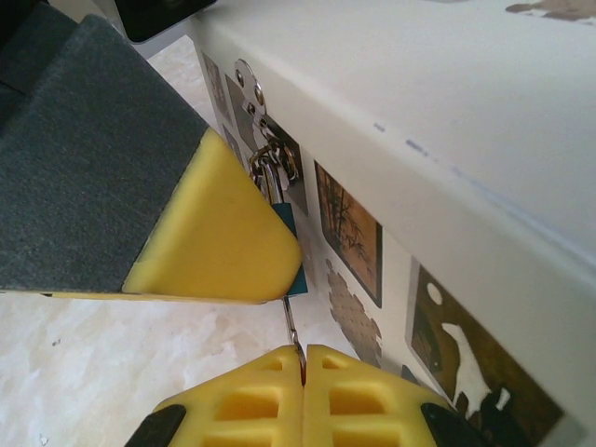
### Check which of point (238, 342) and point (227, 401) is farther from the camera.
The farther one is point (238, 342).

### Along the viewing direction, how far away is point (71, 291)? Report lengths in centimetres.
I'd say 6 cm.

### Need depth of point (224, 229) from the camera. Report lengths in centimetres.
I'd say 7 cm.

